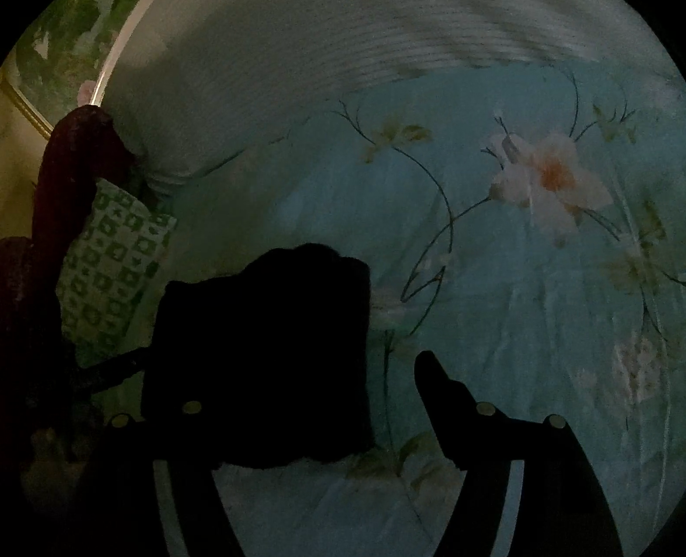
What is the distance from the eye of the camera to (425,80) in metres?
0.231

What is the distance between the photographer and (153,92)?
10.81 inches

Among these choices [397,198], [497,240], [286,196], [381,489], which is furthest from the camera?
[286,196]

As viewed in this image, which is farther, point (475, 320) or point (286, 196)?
point (286, 196)

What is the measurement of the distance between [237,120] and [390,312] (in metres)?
0.354

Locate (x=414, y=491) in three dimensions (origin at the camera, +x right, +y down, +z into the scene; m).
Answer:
(0.042, 0.122, 0.115)

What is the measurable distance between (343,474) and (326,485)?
0.016 metres

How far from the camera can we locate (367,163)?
233 millimetres

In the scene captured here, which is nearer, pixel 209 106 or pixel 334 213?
pixel 334 213

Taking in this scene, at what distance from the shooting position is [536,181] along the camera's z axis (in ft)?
0.512

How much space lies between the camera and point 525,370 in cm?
12.0

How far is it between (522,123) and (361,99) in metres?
0.178

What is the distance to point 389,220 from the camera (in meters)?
0.207

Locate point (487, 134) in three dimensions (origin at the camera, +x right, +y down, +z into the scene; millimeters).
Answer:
(125, -125, 184)

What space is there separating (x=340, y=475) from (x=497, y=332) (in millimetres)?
132

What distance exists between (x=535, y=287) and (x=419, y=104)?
205 mm

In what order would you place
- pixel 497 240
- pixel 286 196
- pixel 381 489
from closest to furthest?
pixel 381 489 → pixel 497 240 → pixel 286 196

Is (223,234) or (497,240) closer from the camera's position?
(497,240)

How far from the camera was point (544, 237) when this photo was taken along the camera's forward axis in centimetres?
14.3

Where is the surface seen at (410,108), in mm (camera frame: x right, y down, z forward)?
(68, -171, 226)

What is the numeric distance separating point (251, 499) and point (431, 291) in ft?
0.703

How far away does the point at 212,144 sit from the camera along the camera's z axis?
0.374m

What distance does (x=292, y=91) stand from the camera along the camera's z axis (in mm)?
282
